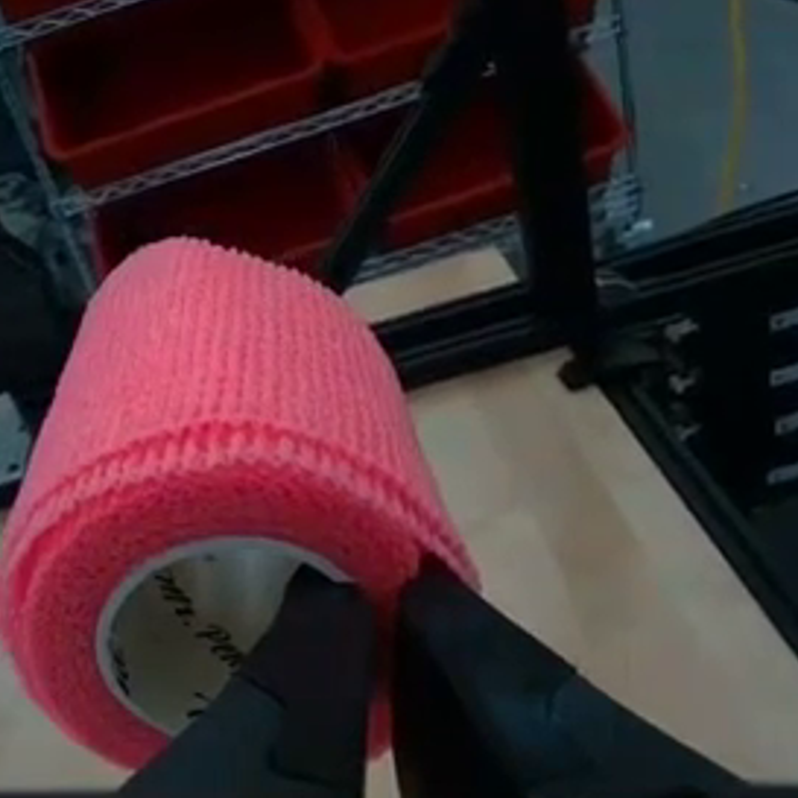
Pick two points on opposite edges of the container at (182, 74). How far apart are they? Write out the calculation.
True span ≈ 54.4 cm
Opposite edges: (41, 122), (304, 32)
Span in the image = sqrt((304 - 41)^2 + (122 - 32)^2) = 278 px
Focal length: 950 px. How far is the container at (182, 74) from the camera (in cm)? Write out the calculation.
Depth = focal length * true span / span in the image = 950 * 54.4 / 278 = 185.9 cm
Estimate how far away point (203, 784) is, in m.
0.058
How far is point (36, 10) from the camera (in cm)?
168.9
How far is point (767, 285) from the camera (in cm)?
62.8
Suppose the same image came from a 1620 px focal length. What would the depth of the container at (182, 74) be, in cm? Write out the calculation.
Depth = focal length * true span / span in the image = 1620 * 54.4 / 278 = 317.0 cm
